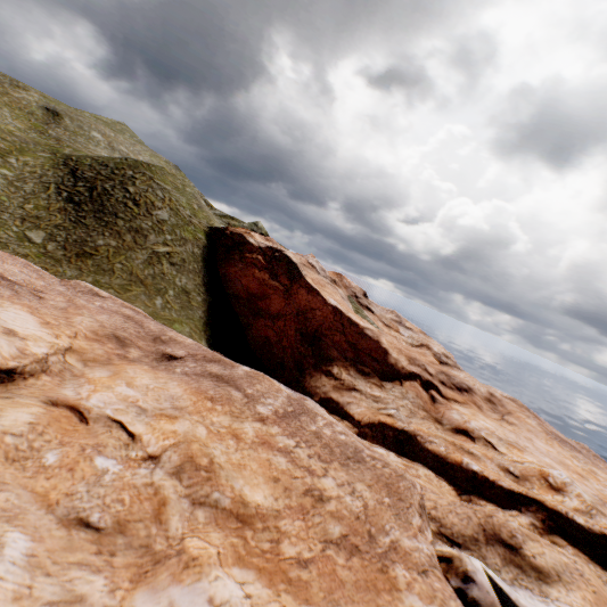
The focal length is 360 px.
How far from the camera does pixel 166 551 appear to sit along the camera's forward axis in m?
11.1

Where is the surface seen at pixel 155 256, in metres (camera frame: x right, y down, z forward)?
(-12.85, -4.13, 31.45)

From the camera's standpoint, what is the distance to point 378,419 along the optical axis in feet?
93.2

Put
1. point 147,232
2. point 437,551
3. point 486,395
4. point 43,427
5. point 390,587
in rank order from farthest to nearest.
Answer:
point 486,395 > point 147,232 > point 437,551 > point 43,427 > point 390,587

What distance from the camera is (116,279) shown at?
2736 centimetres

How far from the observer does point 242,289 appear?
3548 centimetres

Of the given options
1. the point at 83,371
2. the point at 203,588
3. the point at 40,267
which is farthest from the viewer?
the point at 40,267

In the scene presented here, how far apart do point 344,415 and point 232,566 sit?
1818 cm

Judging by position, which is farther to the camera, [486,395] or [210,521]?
[486,395]

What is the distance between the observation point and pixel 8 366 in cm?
1468

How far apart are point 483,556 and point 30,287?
2541cm

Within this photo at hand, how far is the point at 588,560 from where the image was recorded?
21.8m

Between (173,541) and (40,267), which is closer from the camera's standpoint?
(173,541)

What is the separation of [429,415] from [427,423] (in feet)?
4.40

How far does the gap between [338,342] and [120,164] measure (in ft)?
94.8

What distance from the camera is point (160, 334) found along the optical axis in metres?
22.0

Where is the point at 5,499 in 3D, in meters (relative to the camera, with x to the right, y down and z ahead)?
(-8.30, 5.42, 10.54)

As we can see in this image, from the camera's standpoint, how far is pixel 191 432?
15.6m

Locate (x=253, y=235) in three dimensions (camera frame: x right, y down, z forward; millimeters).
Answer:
(-5622, -7789, 40613)

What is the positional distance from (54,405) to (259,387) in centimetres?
920

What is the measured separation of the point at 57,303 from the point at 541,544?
26257 mm

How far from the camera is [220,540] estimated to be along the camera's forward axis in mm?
11921

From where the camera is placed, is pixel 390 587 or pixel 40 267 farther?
pixel 40 267
